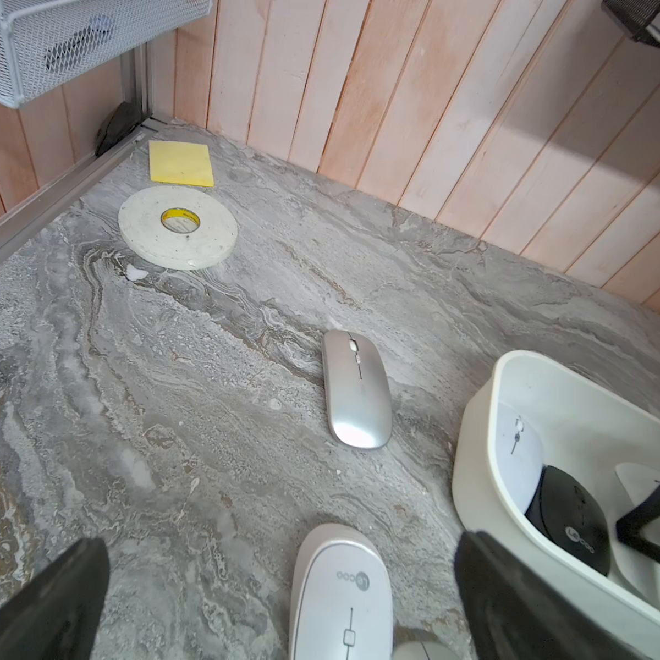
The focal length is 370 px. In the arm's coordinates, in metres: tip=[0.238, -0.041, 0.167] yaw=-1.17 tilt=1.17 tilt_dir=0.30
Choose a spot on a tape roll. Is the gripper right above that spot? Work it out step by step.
Tape roll: at (177, 228)
Going straight down, the gripper lands at: (217, 610)
Offset right in the picture ≈ -0.078 m
Offset up in the picture ≈ 0.315 m
Picture right, in the arm's axes = (cos(yaw), sin(yaw)) = (cos(-1.17), sin(-1.17)) = (0.390, -0.921)
Picture up, in the arm's axes = (-sin(yaw), cos(yaw)) = (0.921, 0.390)
Move = offset right × picture right + offset up × picture up = -0.078 × (0.390, -0.921) + 0.315 × (0.921, 0.390) = (0.260, 0.195) m
Target = tip + move = (0.238, -0.041) + (0.260, 0.195) = (0.498, 0.154) m
Distance to move = √(0.260² + 0.195²) = 0.325 m
Lined up (within 0.02 m)? 0.325 ≥ 0.02, so no
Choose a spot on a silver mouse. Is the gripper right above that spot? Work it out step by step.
Silver mouse: at (359, 399)
Going straight down, the gripper lands at: (217, 610)
Offset right in the picture ≈ 0.096 m
Offset up in the picture ≈ 0.131 m
Picture right, in the arm's axes = (cos(yaw), sin(yaw)) = (cos(-1.17), sin(-1.17)) = (0.390, -0.921)
Picture up, in the arm's axes = (-sin(yaw), cos(yaw)) = (0.921, 0.390)
Move = offset right × picture right + offset up × picture up = 0.096 × (0.390, -0.921) + 0.131 × (0.921, 0.390) = (0.158, -0.037) m
Target = tip + move = (0.238, -0.041) + (0.158, -0.037) = (0.396, -0.078) m
Distance to move = √(0.158² + (-0.037)²) = 0.162 m
Lined up (within 0.02 m)? 0.162 ≥ 0.02, so no
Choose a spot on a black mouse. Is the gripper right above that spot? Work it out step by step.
Black mouse: at (569, 514)
Going straight down, the gripper lands at: (217, 610)
Offset right in the picture ≈ 0.246 m
Offset up in the picture ≈ 0.056 m
Picture right, in the arm's axes = (cos(yaw), sin(yaw)) = (cos(-1.17), sin(-1.17)) = (0.390, -0.921)
Picture up, in the arm's axes = (-sin(yaw), cos(yaw)) = (0.921, 0.390)
Move = offset right × picture right + offset up × picture up = 0.246 × (0.390, -0.921) + 0.056 × (0.921, 0.390) = (0.148, -0.205) m
Target = tip + move = (0.238, -0.041) + (0.148, -0.205) = (0.386, -0.246) m
Distance to move = √(0.148² + (-0.205)²) = 0.253 m
Lined up (within 0.02 m)? 0.253 ≥ 0.02, so no
